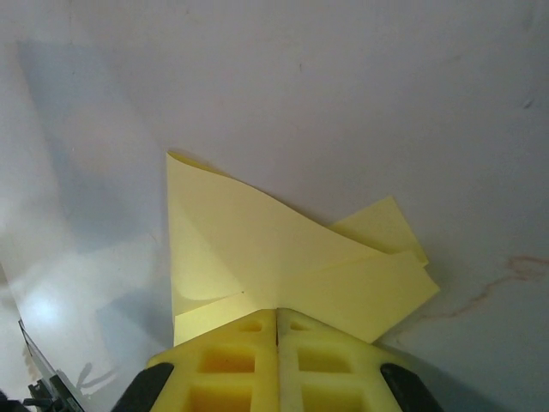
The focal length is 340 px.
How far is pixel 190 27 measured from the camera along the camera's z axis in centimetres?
8.8

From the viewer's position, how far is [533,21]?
44mm

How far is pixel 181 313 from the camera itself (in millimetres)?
134

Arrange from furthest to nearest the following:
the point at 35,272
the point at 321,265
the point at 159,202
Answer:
1. the point at 35,272
2. the point at 159,202
3. the point at 321,265

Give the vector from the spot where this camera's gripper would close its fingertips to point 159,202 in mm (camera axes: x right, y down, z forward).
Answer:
(-44, -35, 31)

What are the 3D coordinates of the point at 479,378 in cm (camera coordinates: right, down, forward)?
(3.8, 3.2, 6.2)

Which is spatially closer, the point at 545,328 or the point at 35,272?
the point at 545,328

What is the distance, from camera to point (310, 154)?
7.3 cm

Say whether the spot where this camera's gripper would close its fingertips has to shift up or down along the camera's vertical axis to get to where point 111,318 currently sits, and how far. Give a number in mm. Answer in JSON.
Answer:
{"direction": "down", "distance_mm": 37}

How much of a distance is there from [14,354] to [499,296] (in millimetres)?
803

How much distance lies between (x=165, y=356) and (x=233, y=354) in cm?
1.4

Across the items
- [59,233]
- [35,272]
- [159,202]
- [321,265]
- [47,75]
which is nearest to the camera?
[321,265]

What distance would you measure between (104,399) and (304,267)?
0.322 metres

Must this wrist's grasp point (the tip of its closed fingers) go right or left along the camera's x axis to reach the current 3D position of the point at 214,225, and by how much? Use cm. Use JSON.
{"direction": "left", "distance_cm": 1.9}

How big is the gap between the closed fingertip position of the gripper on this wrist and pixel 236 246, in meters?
0.025

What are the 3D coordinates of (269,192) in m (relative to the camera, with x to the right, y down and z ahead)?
(-0.001, -0.003, 0.085)

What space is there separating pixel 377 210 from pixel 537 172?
0.085 ft

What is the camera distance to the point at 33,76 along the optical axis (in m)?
0.184

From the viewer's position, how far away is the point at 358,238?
0.071 meters

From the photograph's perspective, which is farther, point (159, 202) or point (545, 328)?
point (159, 202)

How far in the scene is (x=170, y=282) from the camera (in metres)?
0.139

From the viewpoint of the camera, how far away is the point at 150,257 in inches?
5.69

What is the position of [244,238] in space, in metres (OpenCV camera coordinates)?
(-0.008, 0.009, 0.093)

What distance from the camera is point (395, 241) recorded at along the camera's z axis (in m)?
0.065

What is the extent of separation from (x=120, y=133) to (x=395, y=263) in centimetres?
11.3

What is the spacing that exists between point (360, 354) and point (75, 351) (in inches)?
14.10

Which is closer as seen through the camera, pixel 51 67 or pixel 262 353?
pixel 262 353
